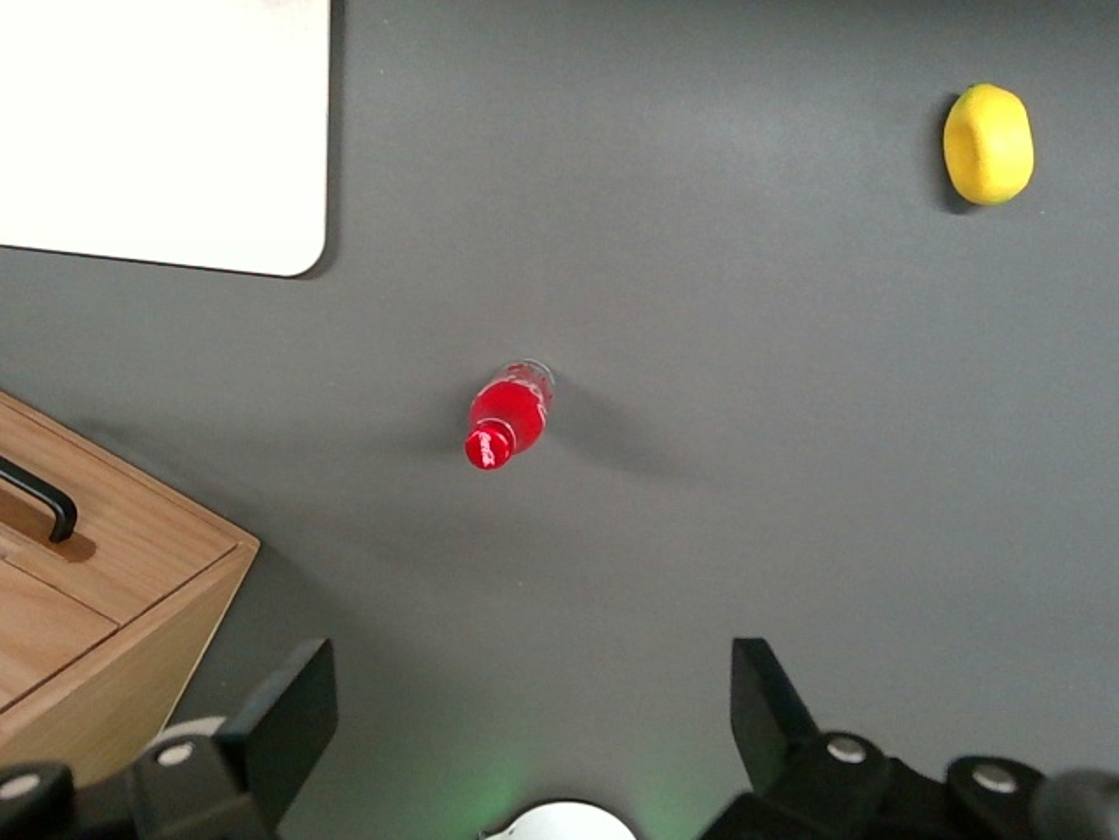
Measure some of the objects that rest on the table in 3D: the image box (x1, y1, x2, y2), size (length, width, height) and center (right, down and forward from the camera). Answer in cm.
red soda bottle: [465, 360, 554, 471]; [4.5, 4.3, 19.3]; [-3.0, -1.4, 49.4] cm
yellow lemon: [944, 84, 1033, 205]; [8.4, 4.7, 5.1]; [31.7, -20.6, 50.0] cm

